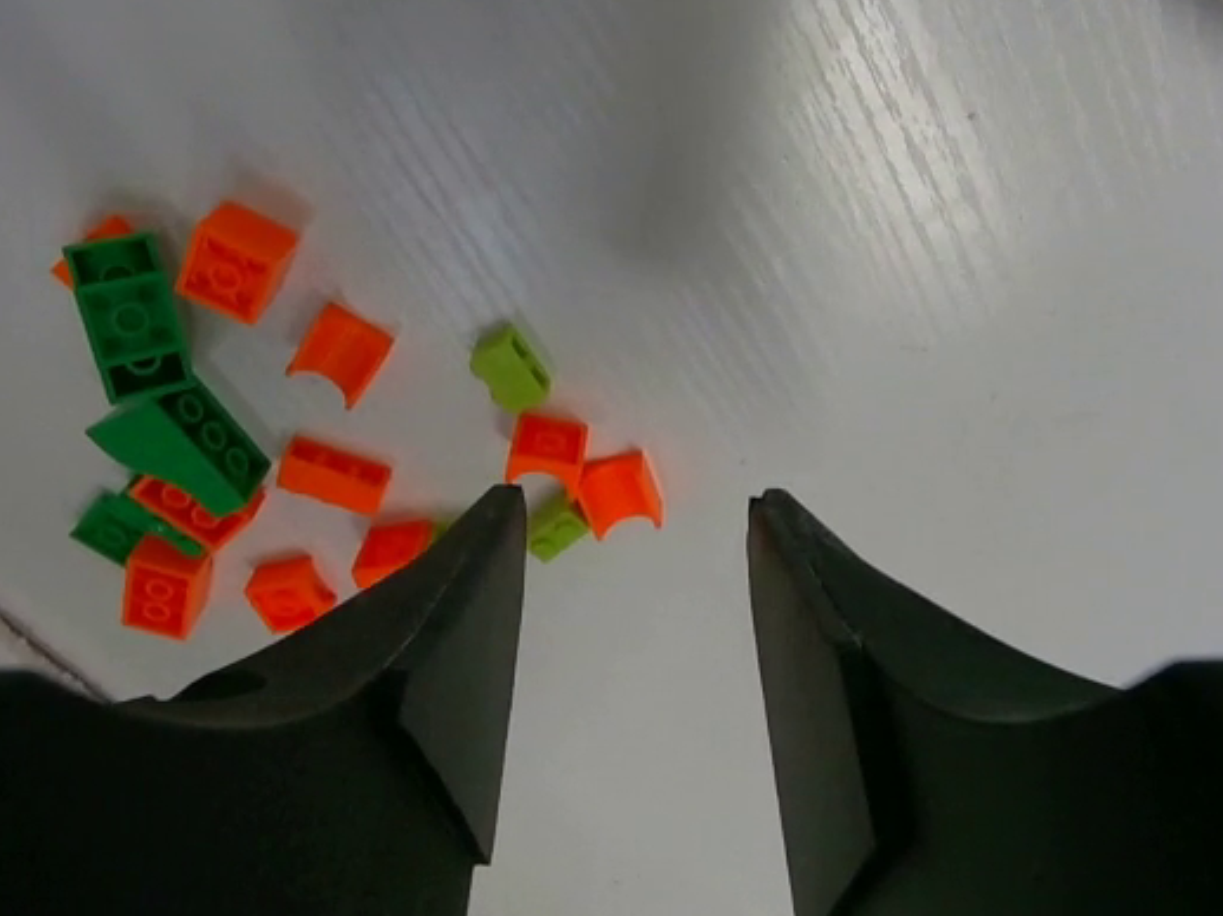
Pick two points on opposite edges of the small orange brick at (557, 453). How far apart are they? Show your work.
True size ≈ 1.5 cm
Edges: (512, 446), (582, 458)
Size in the image = √((582 − 512)² + (458 − 446)²) = 71 px
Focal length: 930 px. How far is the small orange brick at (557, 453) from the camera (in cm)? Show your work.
Depth = focal length × true size / size in the image = 930 × 1.5 / 71 = 19.6 cm
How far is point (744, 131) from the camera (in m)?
0.172
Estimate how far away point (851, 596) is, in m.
0.098
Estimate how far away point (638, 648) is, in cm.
24.5
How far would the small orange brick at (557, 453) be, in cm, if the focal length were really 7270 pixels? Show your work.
Depth = focal length × true size / size in the image = 7270 × 1.5 / 71 = 153.6 cm
